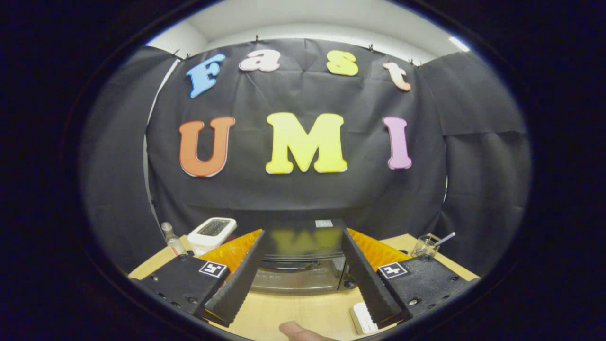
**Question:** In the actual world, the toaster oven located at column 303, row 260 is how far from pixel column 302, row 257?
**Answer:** They're about 1.2 cm apart.

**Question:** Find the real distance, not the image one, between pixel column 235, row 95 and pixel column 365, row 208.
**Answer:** Estimated: 90.3 cm.

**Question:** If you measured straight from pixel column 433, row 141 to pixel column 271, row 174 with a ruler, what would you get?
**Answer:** Straight line: 100.1 cm.

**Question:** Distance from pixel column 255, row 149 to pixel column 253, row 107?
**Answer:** Around 23.8 cm, point to point.

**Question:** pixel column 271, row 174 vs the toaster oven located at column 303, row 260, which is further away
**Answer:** The farther one is pixel column 271, row 174.

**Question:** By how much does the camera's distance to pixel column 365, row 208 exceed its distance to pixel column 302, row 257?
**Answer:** 40.5 cm behind.

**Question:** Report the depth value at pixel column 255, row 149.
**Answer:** It's about 63.4 cm away.

